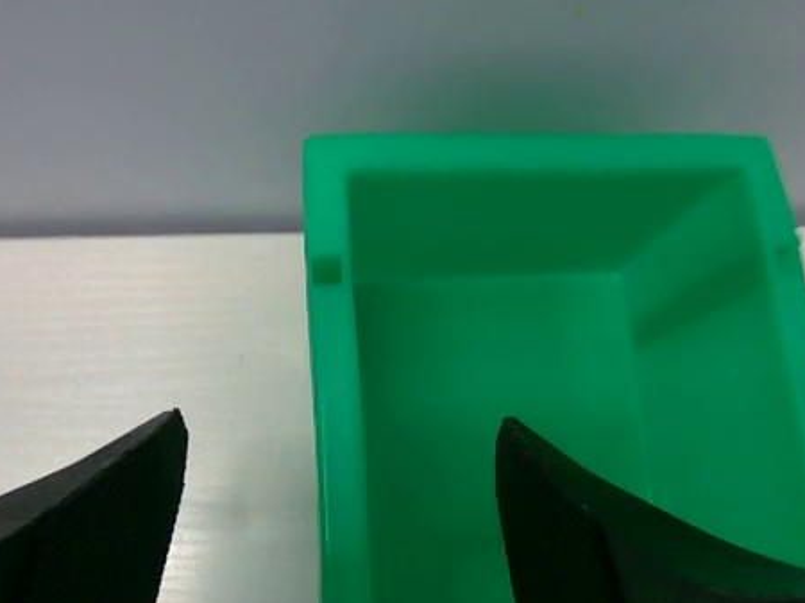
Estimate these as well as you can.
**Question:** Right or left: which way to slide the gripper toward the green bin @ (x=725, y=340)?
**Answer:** Right!

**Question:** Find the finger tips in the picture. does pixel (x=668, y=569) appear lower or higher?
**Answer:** Pixel (x=668, y=569) is lower in the picture.

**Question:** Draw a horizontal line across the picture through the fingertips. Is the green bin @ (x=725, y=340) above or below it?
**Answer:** In the picture, the green bin @ (x=725, y=340) is above the fingertips.

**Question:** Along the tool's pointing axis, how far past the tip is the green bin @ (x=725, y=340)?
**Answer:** Around 3.9 centimeters forward.

